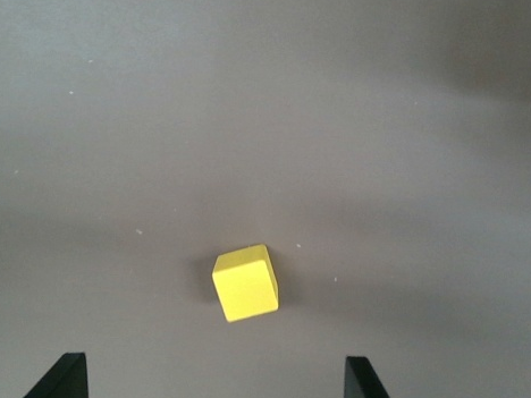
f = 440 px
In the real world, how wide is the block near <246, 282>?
Approx. 5.3 cm.

